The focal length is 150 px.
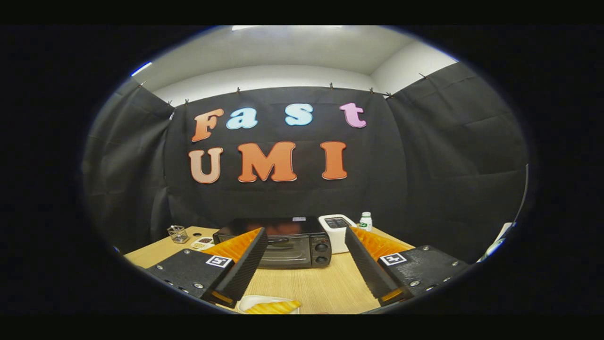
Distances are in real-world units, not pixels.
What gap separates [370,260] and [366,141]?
1.000 metres

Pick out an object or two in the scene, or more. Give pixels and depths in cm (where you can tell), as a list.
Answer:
- wooden table [302, 288]
- small bottle [365, 221]: 56.9 cm
- white box [336, 231]
- white plate [255, 300]
- toaster oven [278, 242]

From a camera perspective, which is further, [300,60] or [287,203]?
[300,60]

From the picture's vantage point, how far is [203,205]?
0.818 meters

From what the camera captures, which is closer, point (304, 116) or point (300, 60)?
point (304, 116)

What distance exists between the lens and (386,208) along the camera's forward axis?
90.2 cm

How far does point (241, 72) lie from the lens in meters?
1.282

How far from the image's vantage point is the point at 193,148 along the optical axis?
0.853 m

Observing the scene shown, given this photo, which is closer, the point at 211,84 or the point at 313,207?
the point at 313,207

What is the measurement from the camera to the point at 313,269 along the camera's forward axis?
40.2cm

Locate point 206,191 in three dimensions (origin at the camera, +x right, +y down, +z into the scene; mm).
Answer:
(-649, 142, 825)

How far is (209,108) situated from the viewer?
893 mm

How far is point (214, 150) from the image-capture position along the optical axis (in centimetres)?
85.9

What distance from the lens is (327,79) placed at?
4.653ft

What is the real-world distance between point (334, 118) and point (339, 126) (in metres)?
0.071

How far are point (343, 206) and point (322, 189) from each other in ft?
0.582

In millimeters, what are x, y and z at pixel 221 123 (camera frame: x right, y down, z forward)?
(-588, -389, 883)

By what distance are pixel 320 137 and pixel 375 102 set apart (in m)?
0.629
